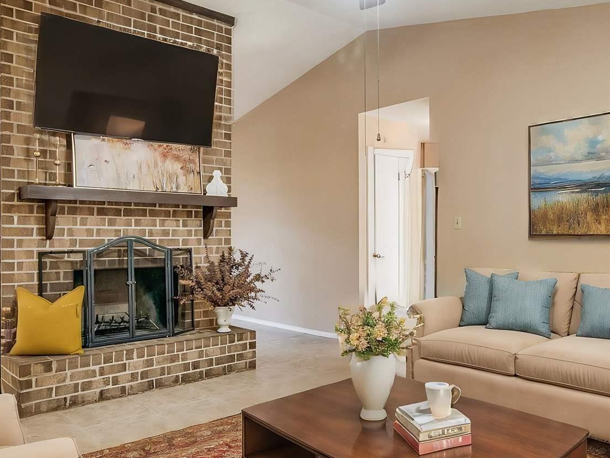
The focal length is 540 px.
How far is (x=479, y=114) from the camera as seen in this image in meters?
4.42

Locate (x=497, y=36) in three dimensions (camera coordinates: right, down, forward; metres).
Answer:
(1.54, -1.53, 4.29)

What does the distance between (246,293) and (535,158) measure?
8.26 ft

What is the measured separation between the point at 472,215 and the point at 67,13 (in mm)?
3410

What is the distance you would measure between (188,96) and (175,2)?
0.76 m

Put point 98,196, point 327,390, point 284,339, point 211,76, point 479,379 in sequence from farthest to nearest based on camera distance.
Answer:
point 284,339
point 211,76
point 98,196
point 479,379
point 327,390

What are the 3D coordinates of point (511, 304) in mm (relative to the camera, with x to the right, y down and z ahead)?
(1412, 515, 3621)

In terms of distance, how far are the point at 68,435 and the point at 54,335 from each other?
0.76 m

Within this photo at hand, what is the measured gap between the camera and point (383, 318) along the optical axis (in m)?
2.04

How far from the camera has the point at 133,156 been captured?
4.22 metres

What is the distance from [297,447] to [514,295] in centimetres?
204

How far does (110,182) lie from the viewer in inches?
161

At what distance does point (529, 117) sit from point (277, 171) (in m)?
3.29

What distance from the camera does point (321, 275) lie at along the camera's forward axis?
603 centimetres

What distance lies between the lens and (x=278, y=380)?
4252mm

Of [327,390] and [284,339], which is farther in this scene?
[284,339]

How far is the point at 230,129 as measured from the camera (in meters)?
4.80

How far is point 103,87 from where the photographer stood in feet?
13.1

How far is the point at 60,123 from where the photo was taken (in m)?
3.85

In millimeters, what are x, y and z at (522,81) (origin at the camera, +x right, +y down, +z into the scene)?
(1678, -1133, 4132)

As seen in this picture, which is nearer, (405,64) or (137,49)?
(137,49)

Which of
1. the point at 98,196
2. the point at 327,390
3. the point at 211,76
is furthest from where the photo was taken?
the point at 211,76
